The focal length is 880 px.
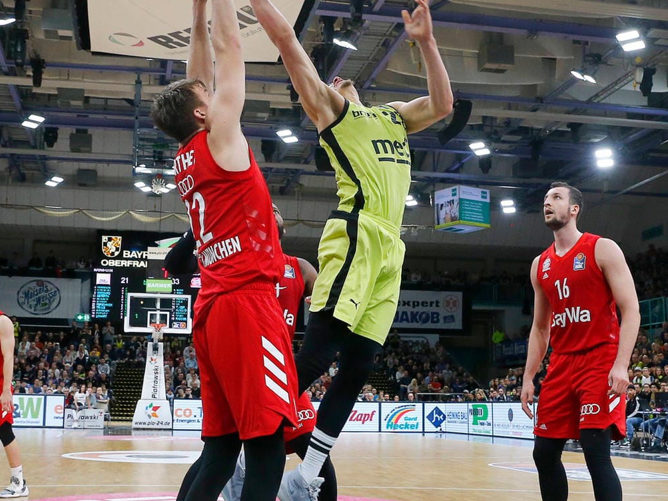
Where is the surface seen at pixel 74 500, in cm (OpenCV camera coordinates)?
(-216, 207, 738)

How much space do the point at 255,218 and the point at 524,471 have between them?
9243mm

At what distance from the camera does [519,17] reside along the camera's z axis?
1839 cm

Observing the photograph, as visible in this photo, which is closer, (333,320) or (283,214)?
(333,320)

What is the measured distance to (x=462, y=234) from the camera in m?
37.6

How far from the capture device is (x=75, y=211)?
33827 millimetres

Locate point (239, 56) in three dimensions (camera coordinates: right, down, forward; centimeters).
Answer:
(-36, -74, 333)

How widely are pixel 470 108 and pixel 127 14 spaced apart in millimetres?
12394

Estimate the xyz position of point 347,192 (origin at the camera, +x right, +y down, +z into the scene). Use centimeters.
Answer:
(6, -28, 429)

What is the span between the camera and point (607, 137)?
25.9 m

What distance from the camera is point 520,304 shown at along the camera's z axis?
131ft

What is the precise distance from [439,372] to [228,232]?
109ft

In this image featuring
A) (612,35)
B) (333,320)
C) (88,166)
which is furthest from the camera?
(88,166)

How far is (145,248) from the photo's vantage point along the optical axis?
3494 centimetres

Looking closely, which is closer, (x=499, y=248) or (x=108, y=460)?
(x=108, y=460)

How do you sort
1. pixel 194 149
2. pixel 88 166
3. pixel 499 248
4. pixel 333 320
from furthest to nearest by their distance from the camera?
1. pixel 499 248
2. pixel 88 166
3. pixel 333 320
4. pixel 194 149

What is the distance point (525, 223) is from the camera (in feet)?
123

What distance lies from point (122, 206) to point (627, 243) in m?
20.8

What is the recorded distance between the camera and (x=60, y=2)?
59.3ft

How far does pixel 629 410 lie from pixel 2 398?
13731mm

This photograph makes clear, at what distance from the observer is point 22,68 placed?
2109cm

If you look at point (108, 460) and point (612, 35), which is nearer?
point (108, 460)

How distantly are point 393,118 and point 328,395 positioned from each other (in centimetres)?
143
